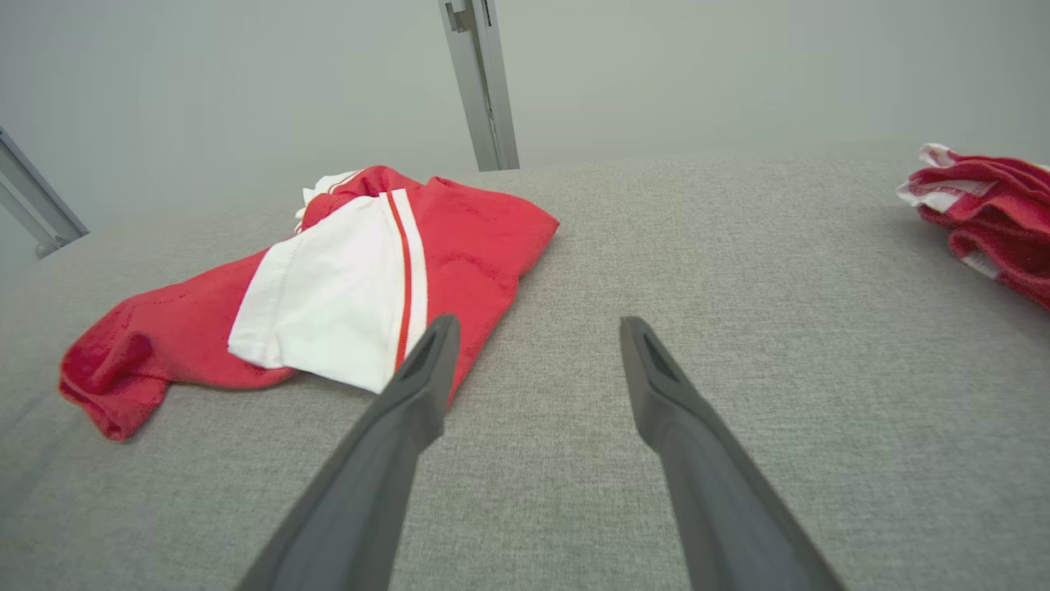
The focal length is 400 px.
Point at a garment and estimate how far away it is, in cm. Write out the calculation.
Location: (345, 296)
Opposite edges: (91, 326), (535, 261)
Size in the image = √((535 - 91)² + (326 - 261)²) = 449 px
Actual size ≈ 26.5 cm
Distance = focal length · actual size / size in the image = 400 · 26.5 / 449 = 23.6 cm
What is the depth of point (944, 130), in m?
0.607
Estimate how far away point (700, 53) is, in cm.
58.5
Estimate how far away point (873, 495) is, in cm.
14.0
